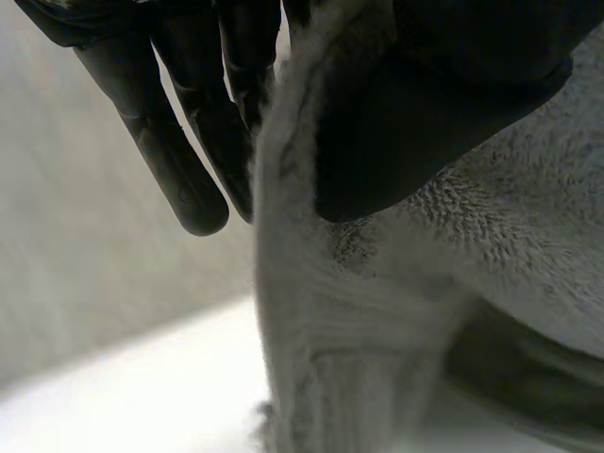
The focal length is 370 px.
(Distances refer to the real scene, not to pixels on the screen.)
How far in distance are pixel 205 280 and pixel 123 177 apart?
22.1 centimetres

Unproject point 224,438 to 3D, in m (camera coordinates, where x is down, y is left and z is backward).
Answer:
(0.186, 0.070, -0.327)

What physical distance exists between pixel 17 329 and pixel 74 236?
0.564 ft

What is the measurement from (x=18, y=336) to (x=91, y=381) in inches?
6.72

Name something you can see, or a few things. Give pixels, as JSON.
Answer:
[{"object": "towel", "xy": [339, 311]}]

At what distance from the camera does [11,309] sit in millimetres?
576

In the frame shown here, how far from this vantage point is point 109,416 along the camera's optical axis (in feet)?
1.355

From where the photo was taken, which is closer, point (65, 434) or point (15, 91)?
point (65, 434)

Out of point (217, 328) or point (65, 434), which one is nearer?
point (65, 434)

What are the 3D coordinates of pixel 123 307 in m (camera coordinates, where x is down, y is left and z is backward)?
(0.132, 0.305, -0.626)

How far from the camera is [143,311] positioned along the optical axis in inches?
25.09

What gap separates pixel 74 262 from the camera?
0.593 metres

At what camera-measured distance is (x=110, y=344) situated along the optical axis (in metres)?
0.628

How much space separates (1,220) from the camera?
1.818ft

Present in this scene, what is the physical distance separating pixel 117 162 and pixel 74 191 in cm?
7.9

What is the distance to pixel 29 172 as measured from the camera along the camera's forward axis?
1.826ft

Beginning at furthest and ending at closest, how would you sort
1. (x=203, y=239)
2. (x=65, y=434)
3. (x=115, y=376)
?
(x=203, y=239) > (x=115, y=376) > (x=65, y=434)

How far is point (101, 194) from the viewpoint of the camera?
0.592 meters
